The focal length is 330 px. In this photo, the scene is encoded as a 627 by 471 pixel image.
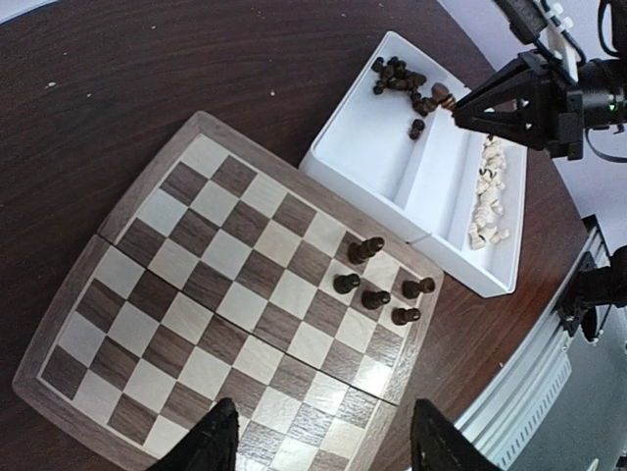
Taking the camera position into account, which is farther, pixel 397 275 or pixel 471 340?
pixel 471 340

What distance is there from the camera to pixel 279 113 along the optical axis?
330 millimetres

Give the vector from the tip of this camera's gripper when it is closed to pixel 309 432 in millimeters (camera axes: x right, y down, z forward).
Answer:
(-12, 93, 137)

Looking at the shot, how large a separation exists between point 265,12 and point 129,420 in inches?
19.05

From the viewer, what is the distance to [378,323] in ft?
0.910

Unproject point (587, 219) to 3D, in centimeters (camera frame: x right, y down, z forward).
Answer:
(58.6, -5.7, 56.9)

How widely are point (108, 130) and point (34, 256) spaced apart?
0.136 m

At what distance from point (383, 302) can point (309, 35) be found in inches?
14.01

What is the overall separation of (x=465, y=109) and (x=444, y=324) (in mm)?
218

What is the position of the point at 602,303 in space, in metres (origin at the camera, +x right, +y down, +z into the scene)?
(0.462, 0.096, 0.403)

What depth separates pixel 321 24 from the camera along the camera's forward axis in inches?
15.78

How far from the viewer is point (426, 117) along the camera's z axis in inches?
15.82

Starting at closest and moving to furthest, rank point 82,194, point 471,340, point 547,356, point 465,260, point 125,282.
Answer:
point 125,282 < point 82,194 < point 465,260 < point 471,340 < point 547,356

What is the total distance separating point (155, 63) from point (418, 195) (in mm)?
333

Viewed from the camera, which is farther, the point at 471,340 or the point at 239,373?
the point at 471,340

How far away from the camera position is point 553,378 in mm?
381

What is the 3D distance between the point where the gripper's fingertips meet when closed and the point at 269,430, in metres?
0.159

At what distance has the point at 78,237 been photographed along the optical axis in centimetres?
22.6

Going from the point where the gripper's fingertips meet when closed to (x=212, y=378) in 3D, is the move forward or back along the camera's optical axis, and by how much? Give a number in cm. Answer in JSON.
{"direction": "forward", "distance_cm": 12.4}

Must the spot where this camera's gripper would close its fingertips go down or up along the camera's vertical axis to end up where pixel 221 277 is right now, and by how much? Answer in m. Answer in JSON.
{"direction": "up", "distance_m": 0.029}

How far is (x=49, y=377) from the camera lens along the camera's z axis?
170 millimetres

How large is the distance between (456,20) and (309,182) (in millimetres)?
678

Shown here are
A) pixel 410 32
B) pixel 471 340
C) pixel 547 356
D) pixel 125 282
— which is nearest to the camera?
pixel 125 282

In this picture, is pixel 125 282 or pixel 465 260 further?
pixel 465 260

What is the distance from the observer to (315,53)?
0.377m

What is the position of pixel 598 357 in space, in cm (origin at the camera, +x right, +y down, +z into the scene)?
(51.9, 21.2, 44.7)

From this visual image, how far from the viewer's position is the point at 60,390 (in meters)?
0.171
